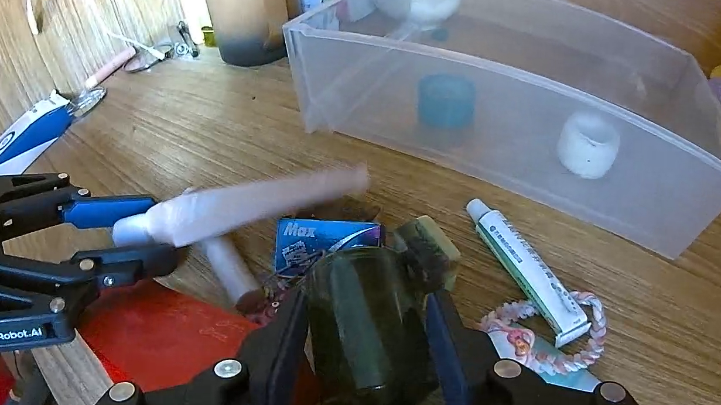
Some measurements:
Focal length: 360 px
<question>What's the actual width across the white tube at (190, 218)?</question>
<answer>0.019m</answer>
